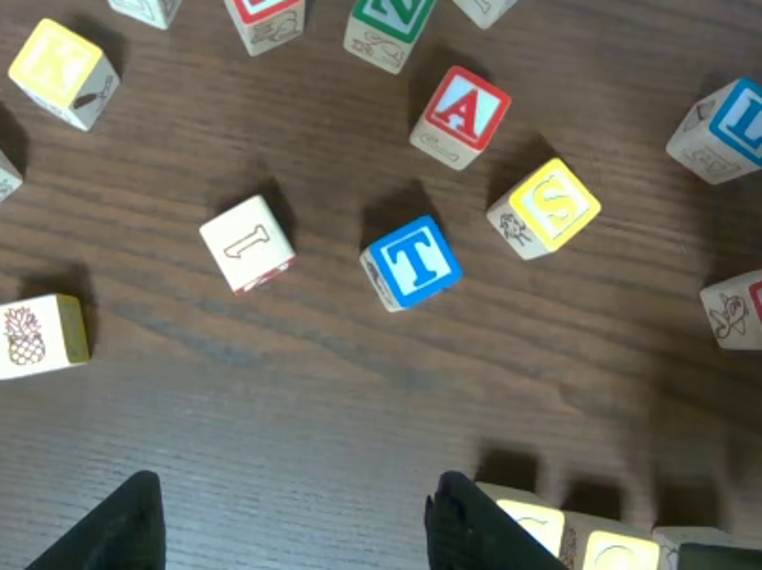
Given the location of the pineapple block at 34,326, what camera-frame translation (left/right, up/down, forward/back) would bring the yellow block at 55,63 to it? A rough figure will do.
=> 0 cm left, 11 cm down, 1 cm back
Does the yellow block at 55,63 measure under 1 cm across? (yes/no)
=> No
